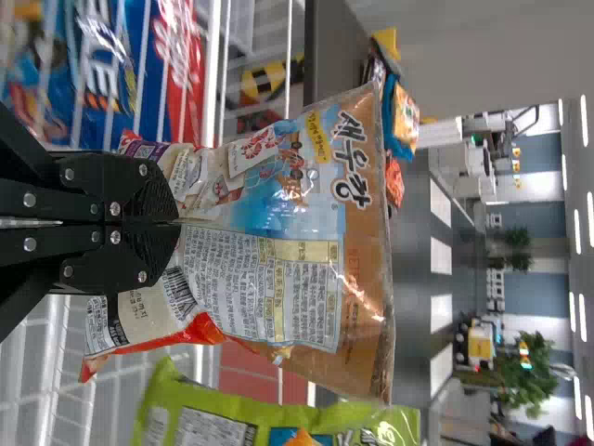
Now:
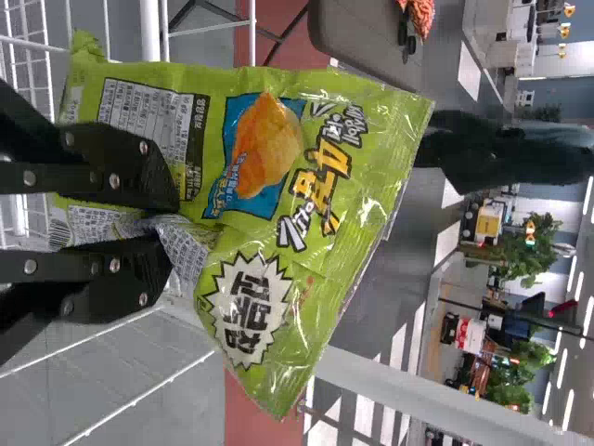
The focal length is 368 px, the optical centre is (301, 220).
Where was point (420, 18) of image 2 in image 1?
[393, 194]
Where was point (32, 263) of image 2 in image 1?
on the gripper
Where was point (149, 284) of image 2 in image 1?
on the gripper
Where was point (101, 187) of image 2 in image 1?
on the gripper
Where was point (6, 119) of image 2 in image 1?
on the gripper
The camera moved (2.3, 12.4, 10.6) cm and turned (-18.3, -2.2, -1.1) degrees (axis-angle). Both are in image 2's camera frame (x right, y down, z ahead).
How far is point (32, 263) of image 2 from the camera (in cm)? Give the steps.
In image 1: it moves with the camera, so can't triangulate
Depth by eye ≈ 10.2 cm
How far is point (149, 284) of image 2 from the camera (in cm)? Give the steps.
In image 1: it moves with the camera, so can't triangulate
Depth by eye ≈ 14.7 cm
